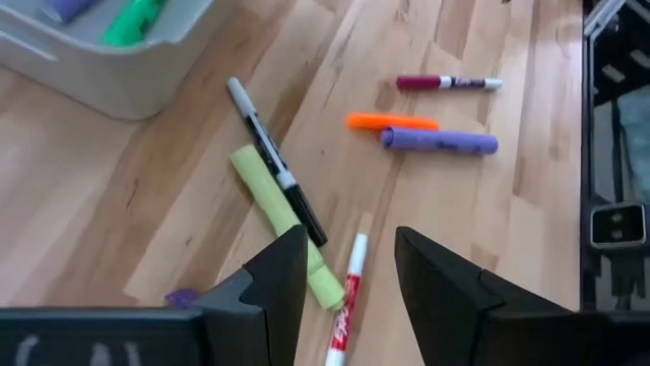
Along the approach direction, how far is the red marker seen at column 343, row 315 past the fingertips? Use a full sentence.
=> For the fingertips to be even with the red marker seen at column 343, row 315, the arm must advance 78 mm.
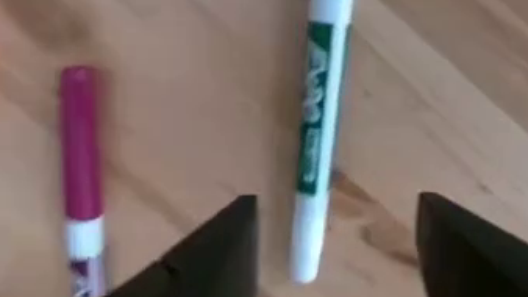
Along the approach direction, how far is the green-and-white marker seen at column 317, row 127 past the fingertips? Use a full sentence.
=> For the fingertips to be even with the green-and-white marker seen at column 317, row 127, the arm must advance 35 mm.
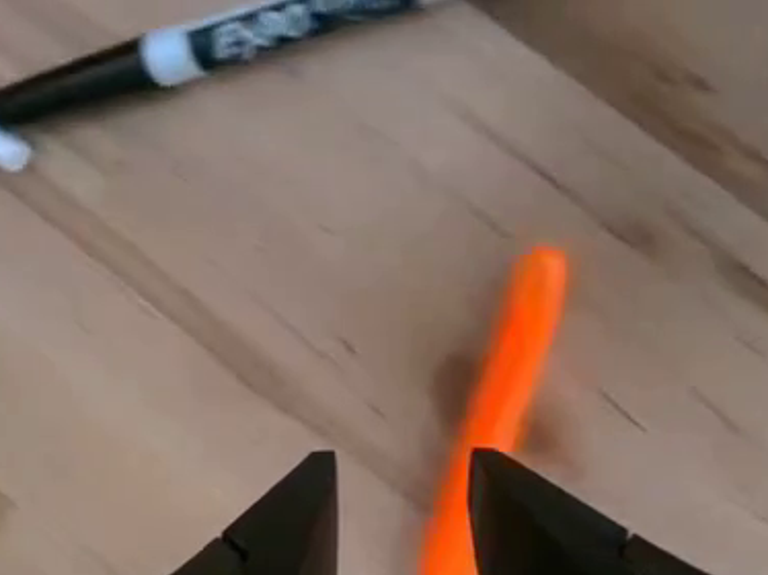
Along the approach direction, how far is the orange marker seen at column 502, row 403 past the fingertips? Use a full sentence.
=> For the fingertips to be even with the orange marker seen at column 502, row 403, the arm must advance 34 mm.
